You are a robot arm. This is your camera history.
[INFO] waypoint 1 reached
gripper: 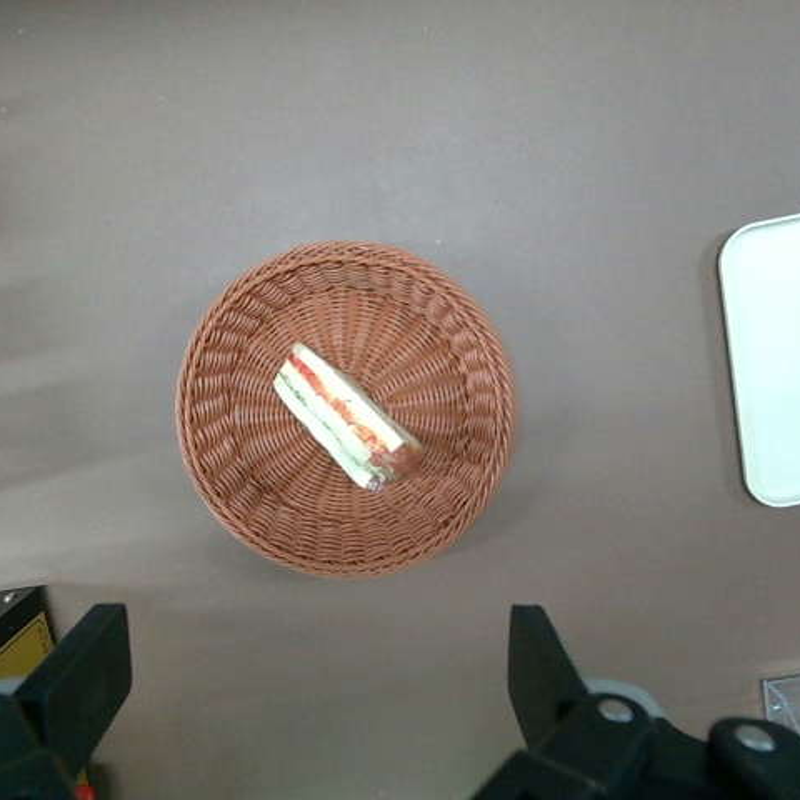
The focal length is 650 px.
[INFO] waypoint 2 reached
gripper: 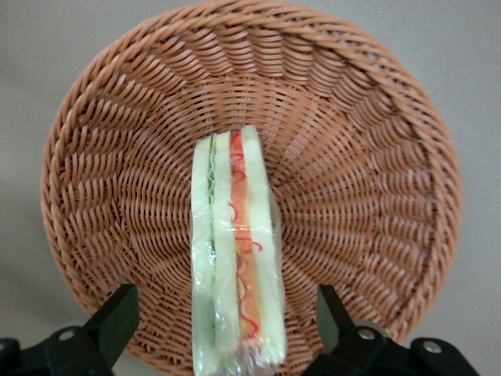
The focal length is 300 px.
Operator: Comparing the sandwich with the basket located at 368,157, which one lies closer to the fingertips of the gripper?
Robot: The sandwich
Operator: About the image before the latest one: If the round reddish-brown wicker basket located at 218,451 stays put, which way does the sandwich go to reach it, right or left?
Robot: Left
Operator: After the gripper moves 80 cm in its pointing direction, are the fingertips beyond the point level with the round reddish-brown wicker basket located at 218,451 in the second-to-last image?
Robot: Yes
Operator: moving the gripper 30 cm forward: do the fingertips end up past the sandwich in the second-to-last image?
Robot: No
